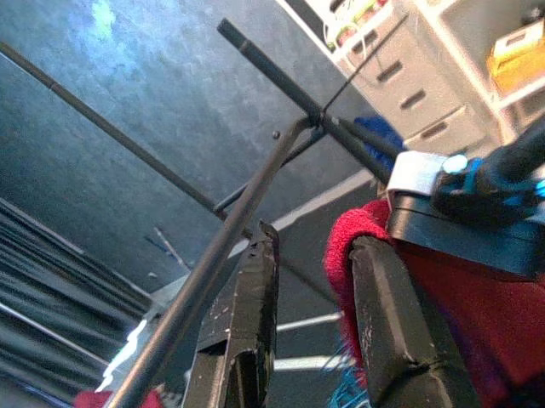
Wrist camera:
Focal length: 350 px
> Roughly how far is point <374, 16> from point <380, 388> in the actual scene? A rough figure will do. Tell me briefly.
approx 1375 millimetres
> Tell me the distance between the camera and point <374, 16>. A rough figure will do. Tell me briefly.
1204 millimetres, roughly.
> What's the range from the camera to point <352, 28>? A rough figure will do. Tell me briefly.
1272 millimetres, roughly.
